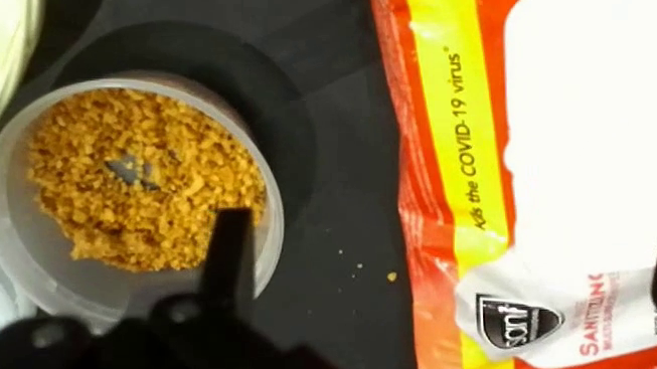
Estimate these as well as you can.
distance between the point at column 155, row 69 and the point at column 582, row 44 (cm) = 16.3
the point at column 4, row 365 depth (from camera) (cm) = 9.9
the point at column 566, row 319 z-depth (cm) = 29.2
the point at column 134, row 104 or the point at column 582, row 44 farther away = point at column 134, row 104
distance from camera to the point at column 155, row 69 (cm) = 29.7
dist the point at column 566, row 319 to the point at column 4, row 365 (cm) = 23.8
